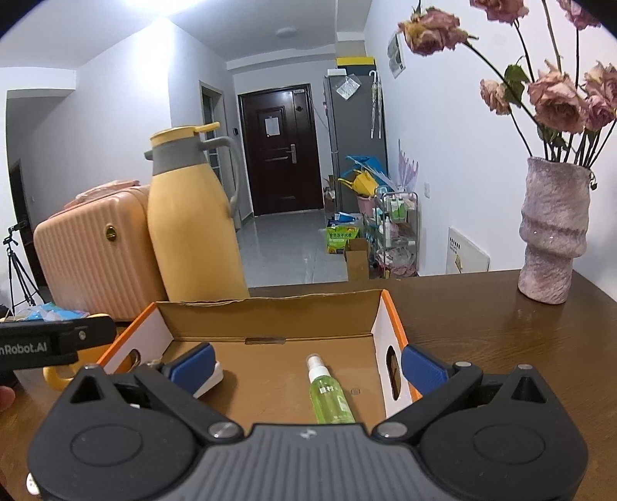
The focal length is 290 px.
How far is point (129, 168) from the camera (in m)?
2.326
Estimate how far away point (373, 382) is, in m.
0.298
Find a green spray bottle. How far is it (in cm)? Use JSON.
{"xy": [330, 397], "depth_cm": 25.3}
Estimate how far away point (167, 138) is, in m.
0.343
